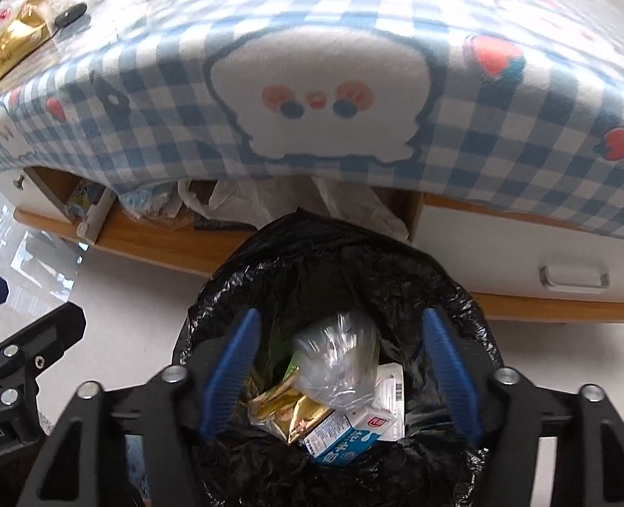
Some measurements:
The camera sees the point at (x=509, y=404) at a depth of 6.2 cm.
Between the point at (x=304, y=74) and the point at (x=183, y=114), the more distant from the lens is the point at (x=183, y=114).
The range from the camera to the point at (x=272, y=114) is 14.1 cm.
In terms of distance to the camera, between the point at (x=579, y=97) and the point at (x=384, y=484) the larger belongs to the point at (x=384, y=484).
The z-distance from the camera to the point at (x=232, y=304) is 28.1 cm.
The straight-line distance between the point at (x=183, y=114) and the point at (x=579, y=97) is 19.5 cm.
